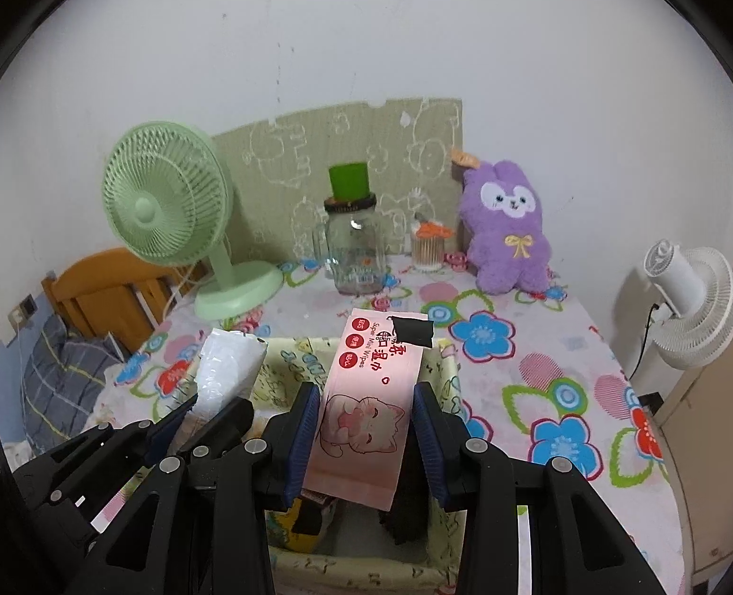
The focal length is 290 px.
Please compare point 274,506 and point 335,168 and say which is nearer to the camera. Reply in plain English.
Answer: Of point 274,506 and point 335,168, the lower depth value goes to point 274,506.
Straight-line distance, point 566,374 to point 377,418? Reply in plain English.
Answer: Point 377,418 lies at a distance from point 566,374 of about 26.3cm.
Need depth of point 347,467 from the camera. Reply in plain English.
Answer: From the lens, point 347,467 is about 10.2cm away.
